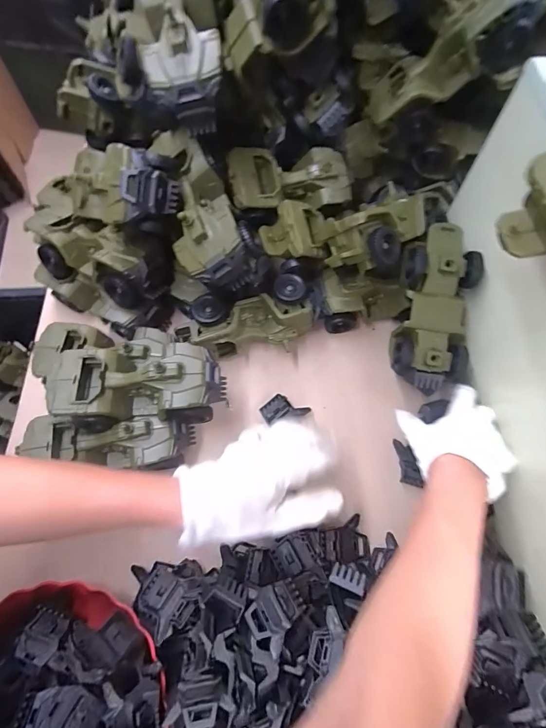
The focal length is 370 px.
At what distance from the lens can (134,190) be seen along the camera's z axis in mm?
374

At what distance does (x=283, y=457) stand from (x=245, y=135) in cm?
42.9

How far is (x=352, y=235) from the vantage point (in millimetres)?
439

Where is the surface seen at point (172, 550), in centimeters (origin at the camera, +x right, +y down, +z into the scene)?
(-11.8, 22.0, 44.1)

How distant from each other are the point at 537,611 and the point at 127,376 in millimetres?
490

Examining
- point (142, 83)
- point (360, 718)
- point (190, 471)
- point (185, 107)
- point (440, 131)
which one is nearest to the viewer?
point (360, 718)

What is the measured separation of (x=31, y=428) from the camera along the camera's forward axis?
0.444 m

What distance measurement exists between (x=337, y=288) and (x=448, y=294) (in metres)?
0.139

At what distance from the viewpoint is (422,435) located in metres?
0.407

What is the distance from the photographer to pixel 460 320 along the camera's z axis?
1.535 ft

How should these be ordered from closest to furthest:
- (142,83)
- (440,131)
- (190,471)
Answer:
(190,471) < (142,83) < (440,131)

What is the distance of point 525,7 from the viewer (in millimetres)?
385

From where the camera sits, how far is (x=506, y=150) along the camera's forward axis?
450 millimetres

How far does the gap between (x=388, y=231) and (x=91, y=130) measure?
0.408 meters

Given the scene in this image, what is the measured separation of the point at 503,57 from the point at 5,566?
31.35 inches

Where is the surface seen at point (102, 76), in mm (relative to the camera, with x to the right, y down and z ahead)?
(-211, -357, 465)

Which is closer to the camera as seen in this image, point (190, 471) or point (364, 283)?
point (190, 471)

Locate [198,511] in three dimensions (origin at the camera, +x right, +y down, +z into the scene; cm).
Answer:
(-6.2, 12.2, 31.1)

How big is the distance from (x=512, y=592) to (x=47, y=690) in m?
0.450

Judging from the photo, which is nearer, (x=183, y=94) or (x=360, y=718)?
(x=360, y=718)

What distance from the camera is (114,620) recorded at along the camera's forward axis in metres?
0.379

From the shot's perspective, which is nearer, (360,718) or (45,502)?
(360,718)

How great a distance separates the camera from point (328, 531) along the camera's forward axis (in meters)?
0.441
